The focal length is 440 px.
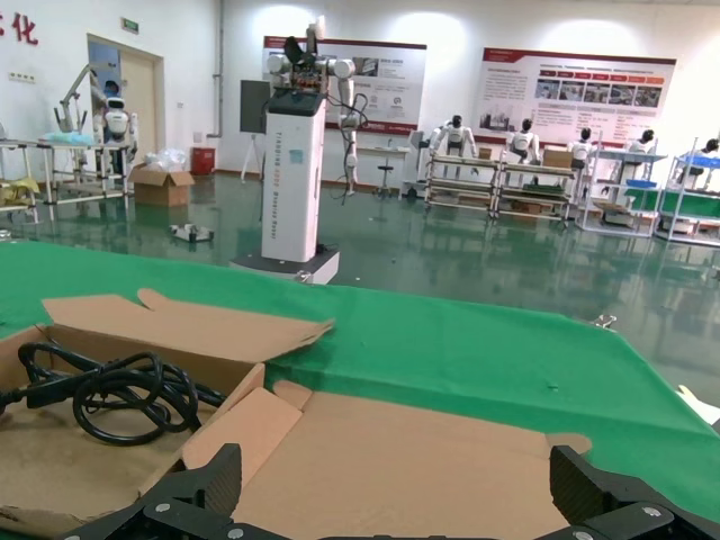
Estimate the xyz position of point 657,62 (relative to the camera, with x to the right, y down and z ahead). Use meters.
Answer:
(3.906, -2.785, 5.766)

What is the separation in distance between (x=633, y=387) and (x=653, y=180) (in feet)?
20.80

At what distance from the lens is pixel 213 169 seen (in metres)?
7.06

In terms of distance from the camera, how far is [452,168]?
6250 mm

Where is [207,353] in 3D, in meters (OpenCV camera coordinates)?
(-0.157, 0.082, 0.445)

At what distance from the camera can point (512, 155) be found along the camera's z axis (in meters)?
6.09

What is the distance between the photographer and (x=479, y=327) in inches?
27.05

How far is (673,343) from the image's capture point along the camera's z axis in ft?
8.86

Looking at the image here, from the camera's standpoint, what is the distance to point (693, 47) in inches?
223.22

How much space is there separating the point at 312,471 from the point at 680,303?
156.80 inches

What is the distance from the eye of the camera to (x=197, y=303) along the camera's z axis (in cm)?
68.9

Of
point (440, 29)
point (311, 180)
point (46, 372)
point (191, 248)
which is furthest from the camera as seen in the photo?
point (440, 29)

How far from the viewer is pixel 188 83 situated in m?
6.44

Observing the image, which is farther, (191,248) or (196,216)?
(196,216)

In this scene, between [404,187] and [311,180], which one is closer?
[311,180]

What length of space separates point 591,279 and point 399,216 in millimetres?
2451

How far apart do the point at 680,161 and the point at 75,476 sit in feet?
21.45

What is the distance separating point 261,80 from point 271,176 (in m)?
4.73

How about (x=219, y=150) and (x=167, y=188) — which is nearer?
(x=167, y=188)

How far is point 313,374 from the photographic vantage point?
1.678 feet

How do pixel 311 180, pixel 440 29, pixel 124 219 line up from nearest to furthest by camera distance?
1. pixel 311 180
2. pixel 124 219
3. pixel 440 29

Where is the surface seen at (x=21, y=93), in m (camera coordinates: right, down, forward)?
(-3.618, -1.901, 4.630)

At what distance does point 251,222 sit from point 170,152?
1775 mm
